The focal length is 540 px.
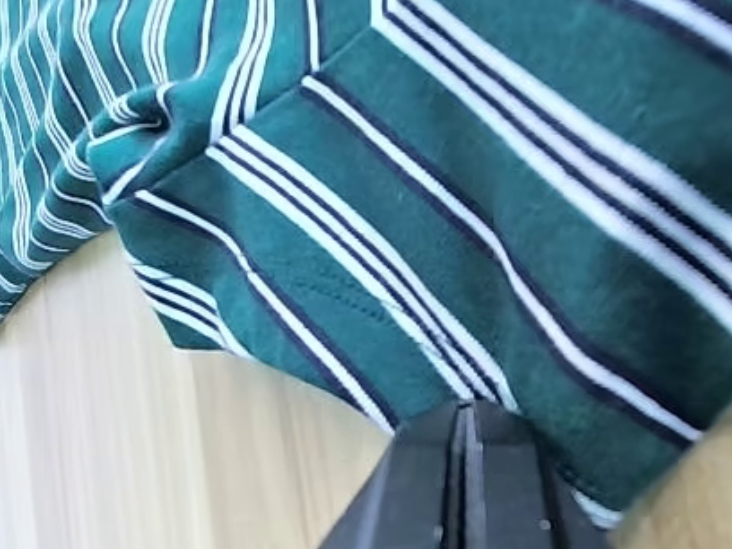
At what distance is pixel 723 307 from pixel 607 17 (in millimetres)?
42

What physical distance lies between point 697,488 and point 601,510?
0.048 ft

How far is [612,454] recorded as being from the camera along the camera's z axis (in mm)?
75

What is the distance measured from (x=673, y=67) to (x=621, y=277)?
0.090ft

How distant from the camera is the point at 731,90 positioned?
2.57 inches

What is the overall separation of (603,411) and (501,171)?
0.132ft

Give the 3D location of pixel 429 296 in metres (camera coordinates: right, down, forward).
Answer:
(0.012, 0.004, 0.100)

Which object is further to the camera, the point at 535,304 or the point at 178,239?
the point at 178,239

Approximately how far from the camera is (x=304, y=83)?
0.382ft

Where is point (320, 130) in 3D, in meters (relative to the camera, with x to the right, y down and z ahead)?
(-0.008, -0.028, 0.114)

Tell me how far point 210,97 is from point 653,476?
0.119 metres

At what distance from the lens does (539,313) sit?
8.2 centimetres

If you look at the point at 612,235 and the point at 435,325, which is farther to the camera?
the point at 435,325

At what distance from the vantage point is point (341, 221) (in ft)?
0.368

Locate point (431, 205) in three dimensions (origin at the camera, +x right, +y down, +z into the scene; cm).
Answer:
(1.2, -1.2, 9.8)

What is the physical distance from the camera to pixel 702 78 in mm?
67

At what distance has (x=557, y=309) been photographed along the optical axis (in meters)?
0.079

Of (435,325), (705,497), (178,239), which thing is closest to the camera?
(705,497)

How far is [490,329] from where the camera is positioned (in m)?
0.091

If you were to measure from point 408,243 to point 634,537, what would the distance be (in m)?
0.063

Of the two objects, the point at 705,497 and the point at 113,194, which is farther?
the point at 113,194

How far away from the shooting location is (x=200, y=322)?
143 mm

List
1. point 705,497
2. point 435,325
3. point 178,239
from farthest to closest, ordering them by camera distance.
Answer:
point 178,239 → point 435,325 → point 705,497
